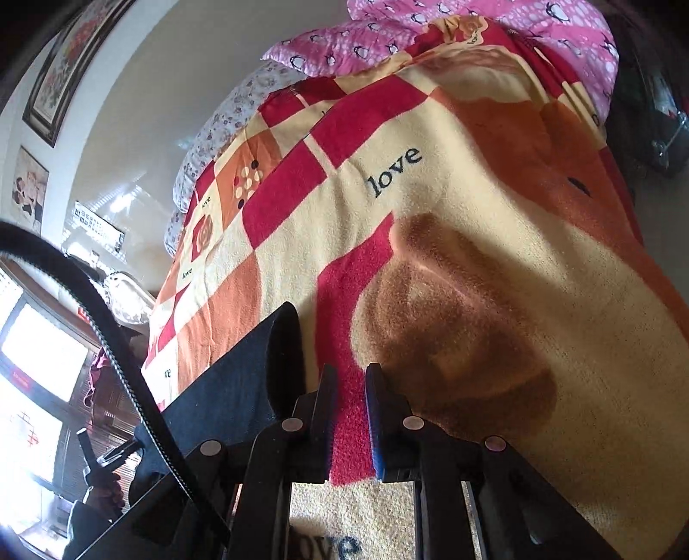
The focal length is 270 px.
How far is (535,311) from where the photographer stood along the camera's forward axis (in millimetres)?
79

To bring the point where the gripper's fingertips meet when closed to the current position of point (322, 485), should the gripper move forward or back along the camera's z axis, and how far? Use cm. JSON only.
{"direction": "back", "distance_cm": 1.9}

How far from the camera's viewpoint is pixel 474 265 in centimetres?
10.8

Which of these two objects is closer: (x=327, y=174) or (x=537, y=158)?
(x=537, y=158)

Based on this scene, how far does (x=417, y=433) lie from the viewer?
0.07 metres

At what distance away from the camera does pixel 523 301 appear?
0.08m

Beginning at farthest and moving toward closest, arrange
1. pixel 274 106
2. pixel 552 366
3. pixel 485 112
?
1. pixel 274 106
2. pixel 485 112
3. pixel 552 366

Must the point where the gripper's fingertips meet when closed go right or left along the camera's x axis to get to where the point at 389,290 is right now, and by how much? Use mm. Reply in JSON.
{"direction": "right", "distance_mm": 23}

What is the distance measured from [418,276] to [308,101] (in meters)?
0.78

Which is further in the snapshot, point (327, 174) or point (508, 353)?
point (327, 174)

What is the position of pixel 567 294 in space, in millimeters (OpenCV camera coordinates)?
(80, -4, 71)

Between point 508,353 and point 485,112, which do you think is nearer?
point 508,353

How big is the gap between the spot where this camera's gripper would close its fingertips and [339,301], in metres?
0.06

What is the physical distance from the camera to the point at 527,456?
6.0cm

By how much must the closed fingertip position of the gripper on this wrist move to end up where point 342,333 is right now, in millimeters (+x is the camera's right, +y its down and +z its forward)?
(-3, -19, 29)

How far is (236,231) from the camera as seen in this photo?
1.054 feet

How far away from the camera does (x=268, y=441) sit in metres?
0.07

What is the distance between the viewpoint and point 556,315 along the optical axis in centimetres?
7.2

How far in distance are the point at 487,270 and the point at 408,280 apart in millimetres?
47

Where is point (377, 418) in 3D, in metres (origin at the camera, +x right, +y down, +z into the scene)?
(0.010, 0.037, 0.081)

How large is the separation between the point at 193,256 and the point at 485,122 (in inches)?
33.88

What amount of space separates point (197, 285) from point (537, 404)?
0.43 metres

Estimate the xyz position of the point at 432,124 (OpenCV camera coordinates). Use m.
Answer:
(0.070, -0.147, 0.171)

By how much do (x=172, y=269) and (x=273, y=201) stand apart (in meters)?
0.81

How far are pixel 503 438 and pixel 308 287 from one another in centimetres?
18.2

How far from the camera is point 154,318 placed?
77.0 centimetres

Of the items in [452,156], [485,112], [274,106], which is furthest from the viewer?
[274,106]
